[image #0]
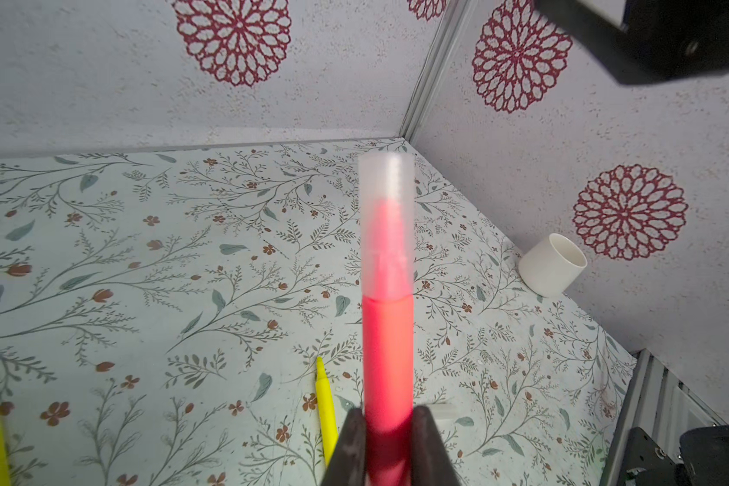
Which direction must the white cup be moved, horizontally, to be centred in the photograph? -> left
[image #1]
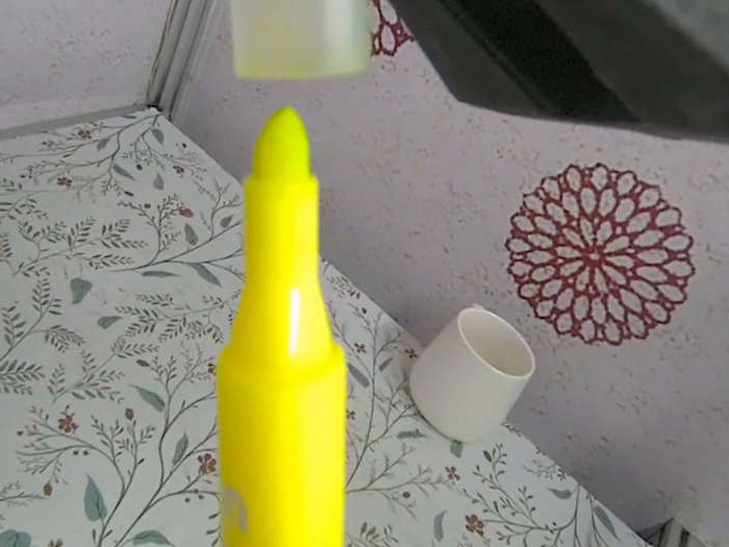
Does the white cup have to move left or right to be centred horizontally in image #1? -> left
